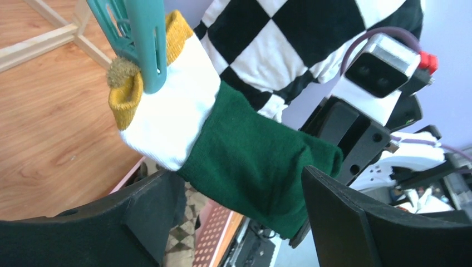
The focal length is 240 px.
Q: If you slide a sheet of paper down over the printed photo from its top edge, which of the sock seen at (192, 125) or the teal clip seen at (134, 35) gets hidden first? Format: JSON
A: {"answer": "the teal clip"}
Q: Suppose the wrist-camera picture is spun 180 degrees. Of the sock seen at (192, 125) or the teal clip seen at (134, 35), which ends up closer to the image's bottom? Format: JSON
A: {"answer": "the teal clip"}
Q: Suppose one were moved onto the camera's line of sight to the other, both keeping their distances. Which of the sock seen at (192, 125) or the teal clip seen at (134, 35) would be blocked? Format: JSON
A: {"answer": "the sock"}
